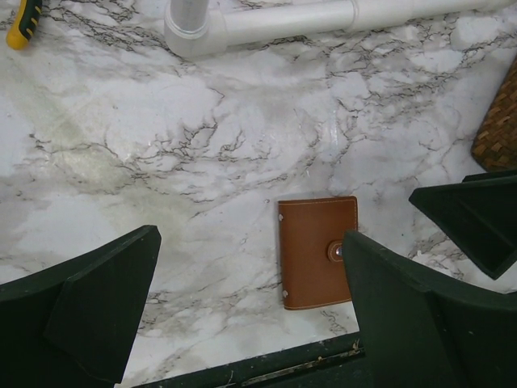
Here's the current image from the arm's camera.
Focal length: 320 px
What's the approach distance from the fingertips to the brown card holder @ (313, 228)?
9 cm
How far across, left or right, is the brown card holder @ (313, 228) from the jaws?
6 cm right
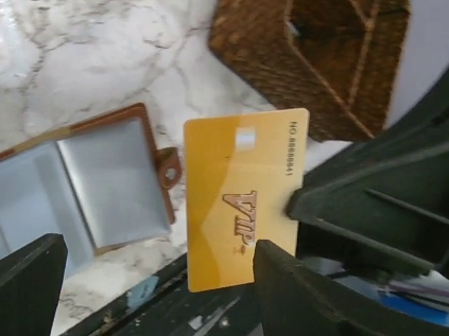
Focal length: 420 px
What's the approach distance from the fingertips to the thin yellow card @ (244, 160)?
5 cm
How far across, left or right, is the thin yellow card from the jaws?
4 cm right
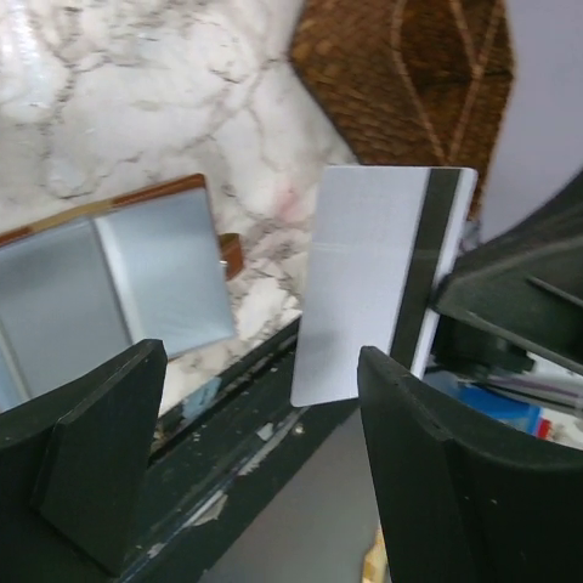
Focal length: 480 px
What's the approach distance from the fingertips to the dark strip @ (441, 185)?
4 cm
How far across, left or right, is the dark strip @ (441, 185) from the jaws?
6 cm right
